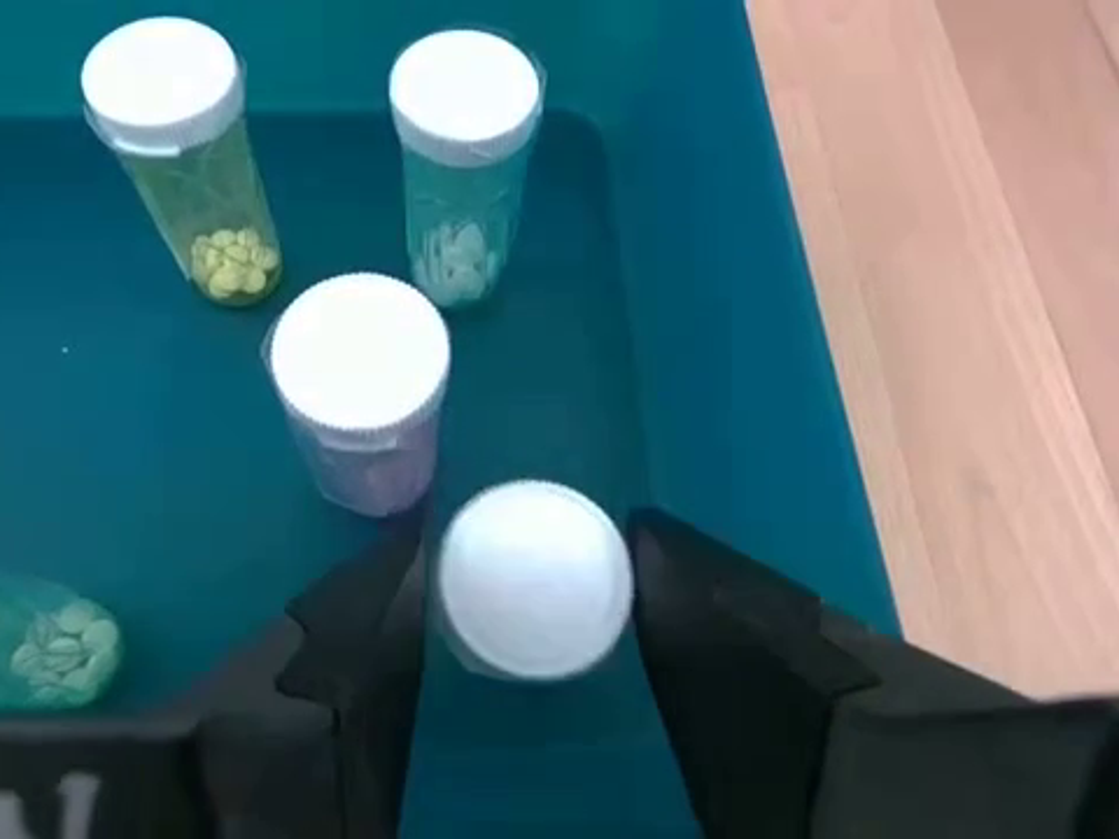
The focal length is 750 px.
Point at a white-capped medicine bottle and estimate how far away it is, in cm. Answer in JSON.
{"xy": [537, 579], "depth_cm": 10.0}
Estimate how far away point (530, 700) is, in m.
0.159
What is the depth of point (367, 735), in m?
0.067
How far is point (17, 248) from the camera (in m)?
0.209
